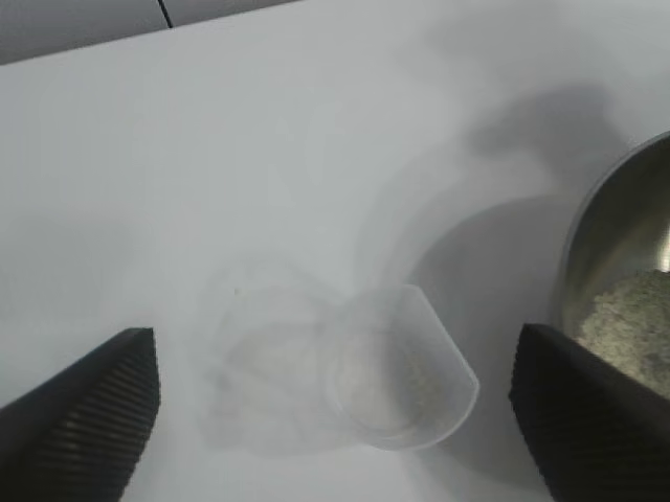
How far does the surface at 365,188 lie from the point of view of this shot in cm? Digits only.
35.9
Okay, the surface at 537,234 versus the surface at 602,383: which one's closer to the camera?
surface at 602,383
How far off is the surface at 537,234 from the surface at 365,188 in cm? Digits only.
11.4
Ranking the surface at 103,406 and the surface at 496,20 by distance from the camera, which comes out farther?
surface at 496,20
